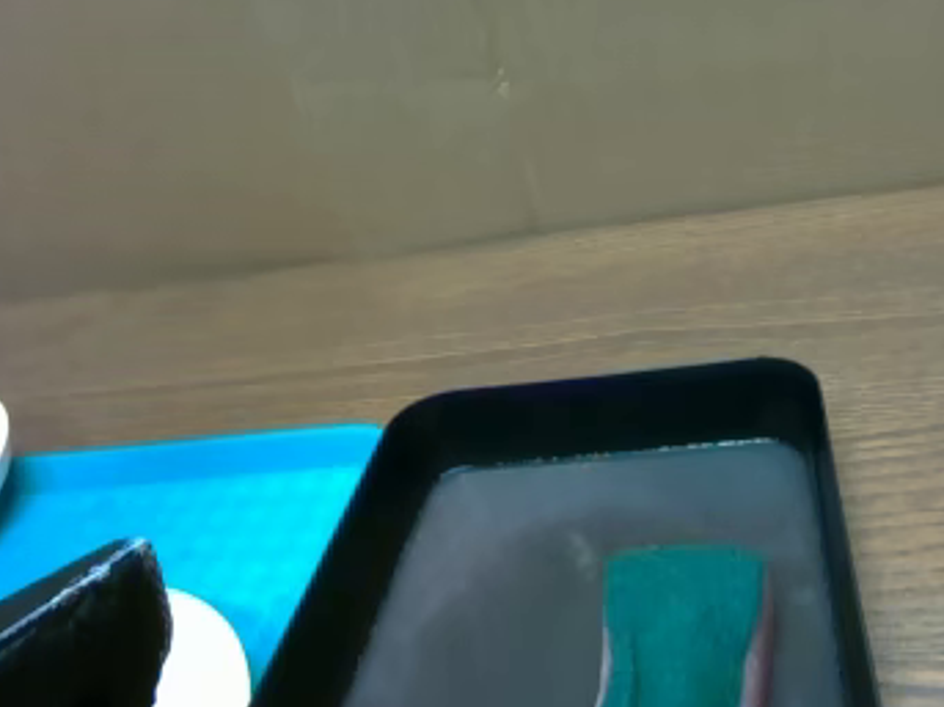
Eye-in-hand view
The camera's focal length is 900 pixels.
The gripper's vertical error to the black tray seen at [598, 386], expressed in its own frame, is 0.14 m down.
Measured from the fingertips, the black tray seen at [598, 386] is 0.30 m away.
